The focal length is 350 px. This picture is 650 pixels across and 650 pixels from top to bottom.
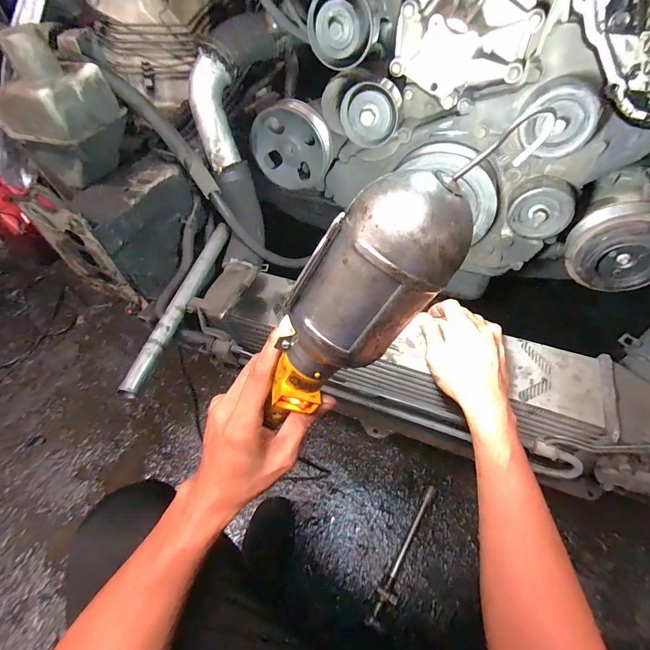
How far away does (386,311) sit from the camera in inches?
7.91

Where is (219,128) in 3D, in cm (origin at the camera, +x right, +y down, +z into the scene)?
(-17.5, -32.8, 56.8)

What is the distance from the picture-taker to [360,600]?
72.1cm

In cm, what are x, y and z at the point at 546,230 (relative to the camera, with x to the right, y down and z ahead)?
(29.1, -12.4, 44.3)

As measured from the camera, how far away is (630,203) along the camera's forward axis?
1.364 feet

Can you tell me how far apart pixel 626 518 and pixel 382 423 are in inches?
26.20

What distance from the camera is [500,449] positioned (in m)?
0.338

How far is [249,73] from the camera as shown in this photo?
717mm

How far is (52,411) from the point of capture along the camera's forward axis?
97.3 cm

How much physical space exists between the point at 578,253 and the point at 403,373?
27.8 centimetres

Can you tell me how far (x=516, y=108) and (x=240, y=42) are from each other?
444 mm

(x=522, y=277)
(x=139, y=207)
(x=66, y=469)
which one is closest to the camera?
(x=139, y=207)

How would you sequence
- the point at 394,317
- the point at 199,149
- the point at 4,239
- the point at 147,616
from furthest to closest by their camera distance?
the point at 4,239, the point at 199,149, the point at 147,616, the point at 394,317

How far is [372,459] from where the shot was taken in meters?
0.876

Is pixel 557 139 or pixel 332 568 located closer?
pixel 557 139

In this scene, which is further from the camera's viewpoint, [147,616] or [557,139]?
[557,139]

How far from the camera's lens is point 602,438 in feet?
1.227

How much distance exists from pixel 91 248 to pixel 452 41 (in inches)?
22.19

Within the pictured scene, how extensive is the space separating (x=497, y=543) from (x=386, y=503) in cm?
54.2

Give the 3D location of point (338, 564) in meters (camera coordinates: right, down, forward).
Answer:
(0.030, 0.513, 0.761)

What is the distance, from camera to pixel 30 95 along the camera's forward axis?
43.6 cm

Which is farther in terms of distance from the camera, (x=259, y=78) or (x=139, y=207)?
(x=259, y=78)

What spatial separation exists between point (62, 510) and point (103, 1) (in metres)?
1.070
